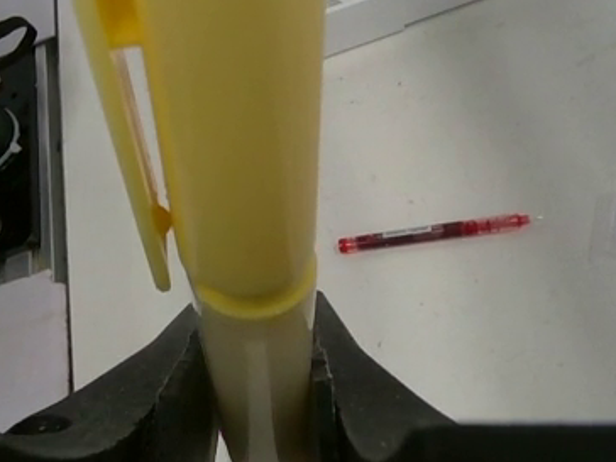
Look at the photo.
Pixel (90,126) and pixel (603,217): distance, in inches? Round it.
15 inches
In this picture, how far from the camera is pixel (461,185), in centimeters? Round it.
42 centimeters
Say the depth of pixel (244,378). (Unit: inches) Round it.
4 inches
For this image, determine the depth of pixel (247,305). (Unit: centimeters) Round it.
8 centimeters
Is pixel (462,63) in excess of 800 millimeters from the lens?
No
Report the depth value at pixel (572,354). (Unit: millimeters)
364 millimeters
